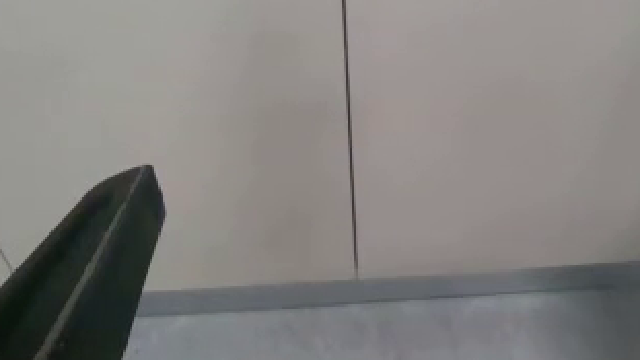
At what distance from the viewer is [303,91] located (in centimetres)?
65.6

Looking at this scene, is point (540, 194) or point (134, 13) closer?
point (134, 13)

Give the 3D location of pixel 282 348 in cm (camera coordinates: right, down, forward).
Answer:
(-4.9, 22.9, 90.9)

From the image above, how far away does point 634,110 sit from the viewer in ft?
2.226

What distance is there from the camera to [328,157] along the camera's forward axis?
713 millimetres

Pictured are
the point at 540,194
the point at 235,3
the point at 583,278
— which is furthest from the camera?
the point at 583,278

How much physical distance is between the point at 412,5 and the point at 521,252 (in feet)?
1.207

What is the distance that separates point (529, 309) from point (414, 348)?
0.176 meters

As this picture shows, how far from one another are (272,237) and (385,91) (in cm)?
23.4

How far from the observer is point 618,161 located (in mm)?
722

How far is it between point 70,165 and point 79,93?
9.1 cm

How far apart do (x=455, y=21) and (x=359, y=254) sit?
0.319 metres

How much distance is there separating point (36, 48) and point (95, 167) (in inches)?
5.49

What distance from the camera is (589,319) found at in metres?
0.907

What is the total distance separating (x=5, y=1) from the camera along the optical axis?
1.923 feet

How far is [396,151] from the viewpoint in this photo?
0.709m

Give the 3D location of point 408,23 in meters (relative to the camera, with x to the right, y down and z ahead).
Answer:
(0.081, -0.141, 0.612)

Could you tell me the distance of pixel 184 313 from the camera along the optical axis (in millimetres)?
951

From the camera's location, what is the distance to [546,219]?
2.564ft

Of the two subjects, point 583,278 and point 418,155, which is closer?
point 418,155

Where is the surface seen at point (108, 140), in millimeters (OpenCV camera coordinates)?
(-210, -38, 687)

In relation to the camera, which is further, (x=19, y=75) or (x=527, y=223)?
(x=527, y=223)

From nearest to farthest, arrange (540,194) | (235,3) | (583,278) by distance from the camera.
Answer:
(235,3) < (540,194) < (583,278)
